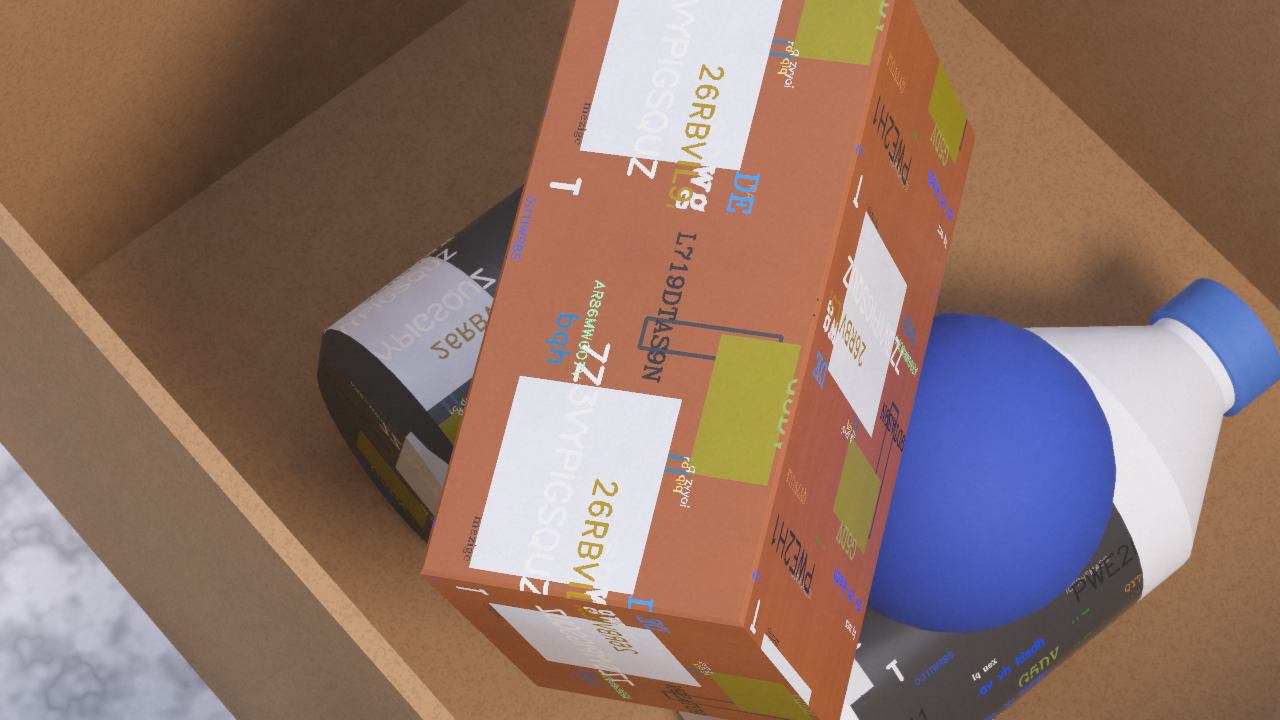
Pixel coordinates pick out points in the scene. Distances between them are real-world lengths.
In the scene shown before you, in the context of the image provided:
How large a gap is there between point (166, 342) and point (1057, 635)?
0.232 meters

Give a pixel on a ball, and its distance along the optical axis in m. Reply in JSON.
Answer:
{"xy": [993, 481], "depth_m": 0.773}

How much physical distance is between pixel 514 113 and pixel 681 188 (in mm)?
244

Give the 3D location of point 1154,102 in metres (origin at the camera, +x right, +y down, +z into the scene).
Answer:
(0.122, -0.061, 0.919)

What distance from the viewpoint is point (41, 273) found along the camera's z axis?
2.475 feet

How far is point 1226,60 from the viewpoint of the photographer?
876mm

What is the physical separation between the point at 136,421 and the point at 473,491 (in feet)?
0.279

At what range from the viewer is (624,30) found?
0.738 meters

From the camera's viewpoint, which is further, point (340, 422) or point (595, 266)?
point (340, 422)

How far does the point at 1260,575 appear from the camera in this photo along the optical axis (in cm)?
90.3

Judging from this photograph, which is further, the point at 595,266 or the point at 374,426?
the point at 374,426

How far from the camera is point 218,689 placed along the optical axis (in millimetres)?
888

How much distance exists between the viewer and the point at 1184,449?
2.817 feet

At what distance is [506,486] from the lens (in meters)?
0.711

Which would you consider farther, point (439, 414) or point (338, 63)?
point (338, 63)

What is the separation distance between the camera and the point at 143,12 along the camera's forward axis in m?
0.874

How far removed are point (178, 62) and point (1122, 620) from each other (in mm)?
255

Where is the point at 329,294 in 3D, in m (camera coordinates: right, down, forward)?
(-0.075, -0.016, 0.940)
